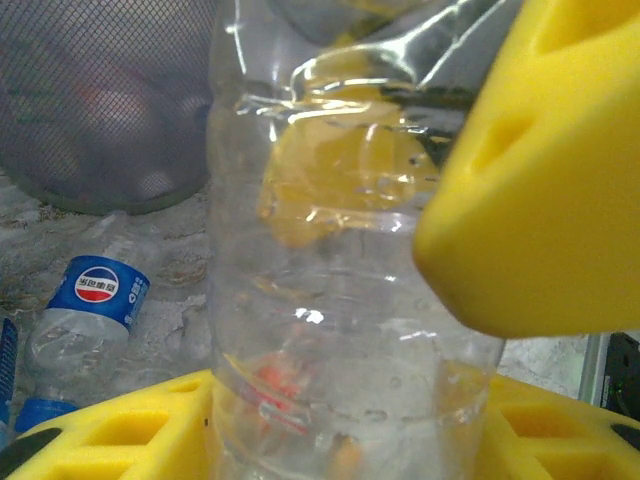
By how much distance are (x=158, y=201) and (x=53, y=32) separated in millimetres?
174

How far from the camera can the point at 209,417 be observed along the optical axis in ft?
0.245

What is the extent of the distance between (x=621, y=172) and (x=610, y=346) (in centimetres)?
54.3

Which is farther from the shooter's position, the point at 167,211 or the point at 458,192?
the point at 167,211

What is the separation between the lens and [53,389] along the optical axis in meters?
0.242

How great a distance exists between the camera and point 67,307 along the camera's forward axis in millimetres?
255

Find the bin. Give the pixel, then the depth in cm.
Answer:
(100,110), 28.1 cm

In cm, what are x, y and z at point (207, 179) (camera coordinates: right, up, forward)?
(-12.8, 6.7, 42.9)

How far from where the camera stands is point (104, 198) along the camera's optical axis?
0.355m

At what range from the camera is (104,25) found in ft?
0.766

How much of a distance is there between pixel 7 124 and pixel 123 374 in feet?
0.686

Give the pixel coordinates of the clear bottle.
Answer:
[340, 300]

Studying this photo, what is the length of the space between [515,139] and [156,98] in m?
0.309

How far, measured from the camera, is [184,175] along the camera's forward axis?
385 millimetres

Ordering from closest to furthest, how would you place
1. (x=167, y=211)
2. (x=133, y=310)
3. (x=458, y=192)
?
(x=458, y=192)
(x=133, y=310)
(x=167, y=211)

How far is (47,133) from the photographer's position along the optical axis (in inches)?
11.65

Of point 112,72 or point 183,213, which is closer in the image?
point 112,72

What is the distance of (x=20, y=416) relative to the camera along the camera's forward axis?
23.2 centimetres

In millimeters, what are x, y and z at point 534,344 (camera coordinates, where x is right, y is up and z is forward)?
(232, -115, 432)
